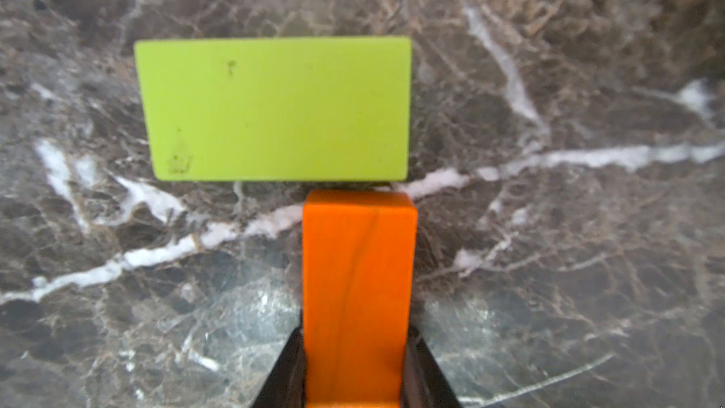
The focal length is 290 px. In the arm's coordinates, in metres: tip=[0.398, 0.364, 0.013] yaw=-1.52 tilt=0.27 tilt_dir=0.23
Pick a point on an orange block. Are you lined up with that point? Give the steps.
Orange block: at (359, 278)
Going straight down, the gripper lands at: (354, 344)
Error right in the picture ≈ 0.002 m
Error up in the picture ≈ 0.031 m
Picture right, in the arm's axes = (cos(yaw), sin(yaw)) = (cos(-1.52), sin(-1.52)) = (0.051, -0.999)
Picture up, in the arm's axes = (-sin(yaw), cos(yaw)) = (0.999, 0.051)
Move = error right × picture right + error up × picture up = 0.002 × (0.051, -0.999) + 0.031 × (0.999, 0.051) = (0.031, 0.000) m
Target = tip + move = (0.398, 0.364) + (0.031, 0.000) = (0.429, 0.364) m
Length of the move = √(0.031² + 0.000²) = 0.031 m
Lined up (within 0.02 m)? 0.031 ≥ 0.02, so no
